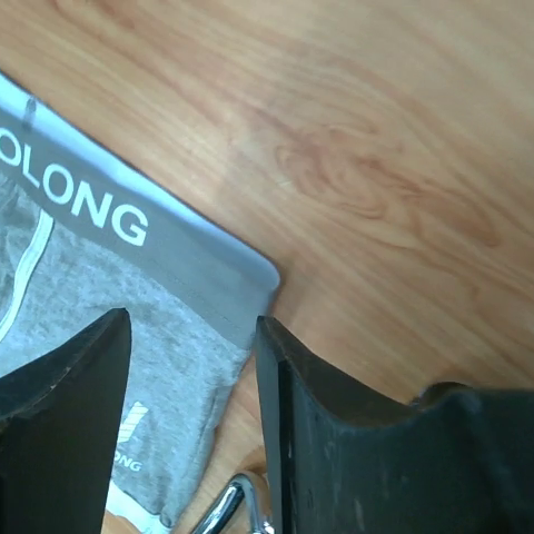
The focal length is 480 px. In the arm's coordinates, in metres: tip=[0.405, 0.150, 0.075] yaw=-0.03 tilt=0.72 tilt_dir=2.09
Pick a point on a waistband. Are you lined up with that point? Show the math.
Waistband: pixel (77, 189)
Spot straight below the gripper: (252, 273)
Gap right in the image ~ -0.087 m
Gap up in the image ~ 0.030 m
Image right, in the arm's axes = (cos(yaw), sin(yaw)) = (cos(-0.03), sin(-0.03)) = (1.000, -0.030)
Image up, in the arm's axes = (-sin(yaw), cos(yaw)) = (0.030, 1.000)
Move = gap right * image right + gap up * image up = -0.087 * (1.000, -0.030) + 0.030 * (0.030, 1.000) = (-0.086, 0.033) m
Target = tip + move = (0.405, 0.150) + (-0.086, 0.033) = (0.319, 0.183) m
Distance to move = sqrt((-0.086)**2 + 0.033**2) = 0.092 m
Lined up (within 0.02 m)? 0.092 >= 0.02, so no
